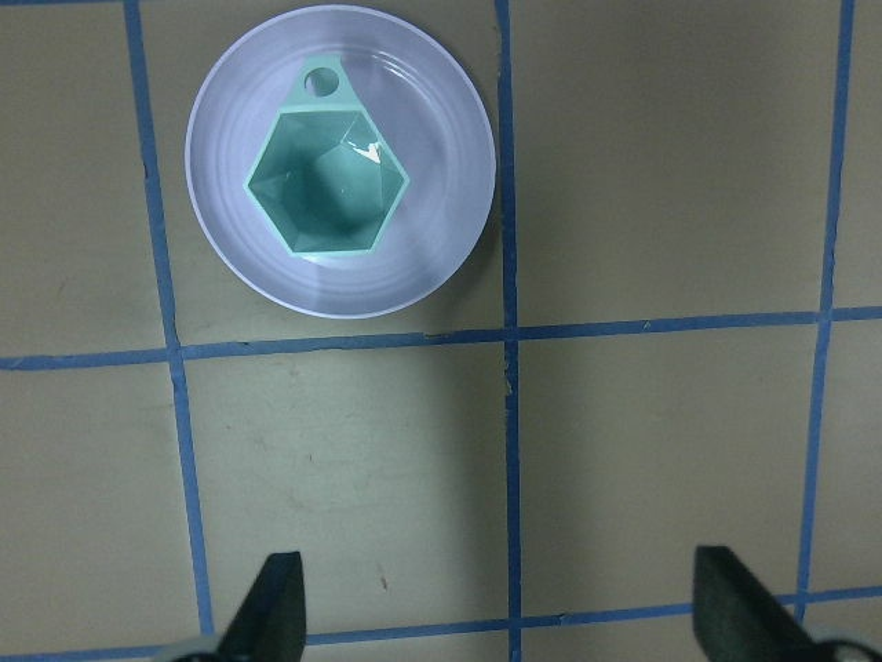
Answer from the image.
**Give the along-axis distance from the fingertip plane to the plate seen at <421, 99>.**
around 29.2 centimeters

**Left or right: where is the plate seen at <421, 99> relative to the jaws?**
left

